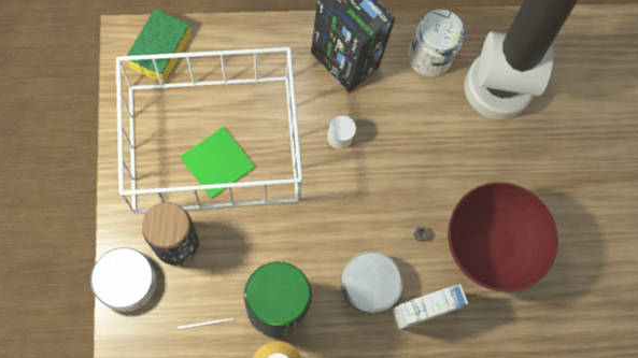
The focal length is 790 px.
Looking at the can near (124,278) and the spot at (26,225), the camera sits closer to the can near (124,278).
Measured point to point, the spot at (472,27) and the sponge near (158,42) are 489 mm apart.
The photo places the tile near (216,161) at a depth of 1156 mm.
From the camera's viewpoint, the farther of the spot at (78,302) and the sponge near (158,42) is the spot at (78,302).
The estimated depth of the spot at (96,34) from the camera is 2160 mm.
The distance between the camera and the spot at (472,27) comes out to 1248 mm.
